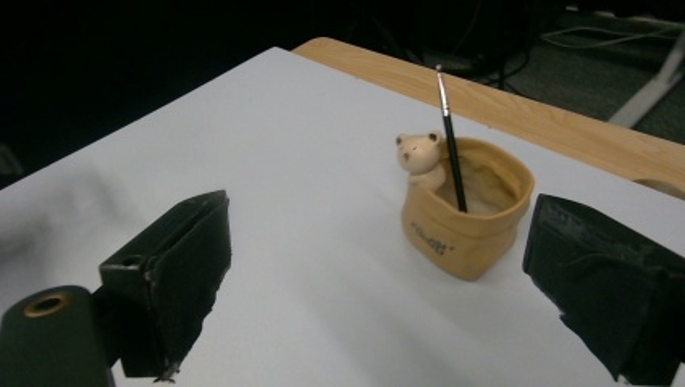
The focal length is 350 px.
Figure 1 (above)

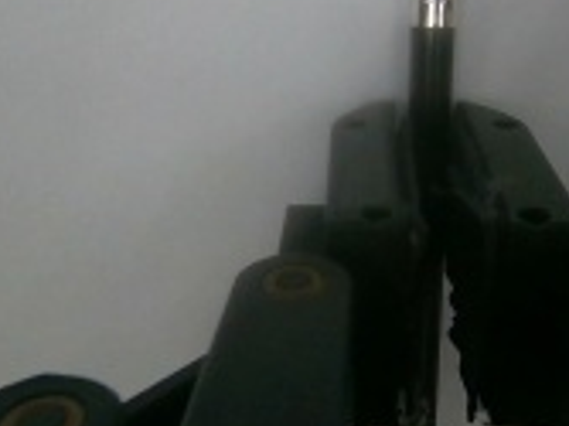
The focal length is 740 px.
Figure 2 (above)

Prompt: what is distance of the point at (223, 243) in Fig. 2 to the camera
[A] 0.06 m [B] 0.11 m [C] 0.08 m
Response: [B]

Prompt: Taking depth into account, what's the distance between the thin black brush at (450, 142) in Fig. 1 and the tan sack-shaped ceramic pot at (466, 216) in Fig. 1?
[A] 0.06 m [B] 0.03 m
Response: [A]

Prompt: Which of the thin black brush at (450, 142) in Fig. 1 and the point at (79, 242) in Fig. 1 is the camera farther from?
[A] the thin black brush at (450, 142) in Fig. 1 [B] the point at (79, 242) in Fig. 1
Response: [B]

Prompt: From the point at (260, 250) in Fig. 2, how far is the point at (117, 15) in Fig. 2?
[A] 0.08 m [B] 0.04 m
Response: [B]

